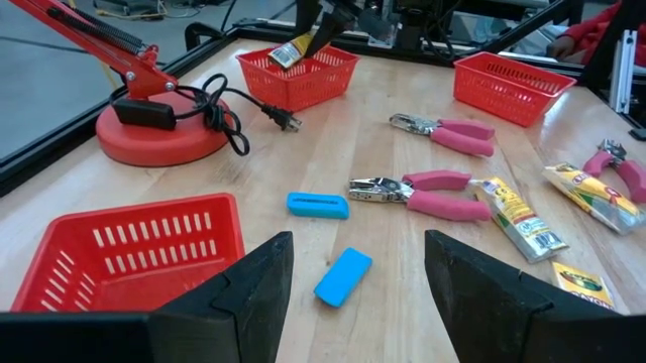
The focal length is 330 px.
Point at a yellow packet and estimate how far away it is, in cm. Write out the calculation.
Position in the image: (598, 198)
Opposite edges: (585, 210), (603, 184)
Size in the image = sqrt((603 - 585)^2 + (210 - 184)^2) = 32 px
True size: about 3.1 cm
Distance = focal length * true size / size in the image = 330 * 3.1 / 32 = 32.0 cm
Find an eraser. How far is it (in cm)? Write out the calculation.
Position in the image: (341, 278)
Opposite edges: (331, 267), (355, 286)
Size in the image = sqrt((355 - 331)^2 + (286 - 267)^2) = 31 px
True size: about 2.3 cm
Distance = focal length * true size / size in the image = 330 * 2.3 / 31 = 24.5 cm
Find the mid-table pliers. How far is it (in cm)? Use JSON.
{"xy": [375, 190], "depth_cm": 33.3}
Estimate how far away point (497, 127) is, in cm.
48.4
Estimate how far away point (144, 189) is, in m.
0.33
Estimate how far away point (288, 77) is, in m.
0.54
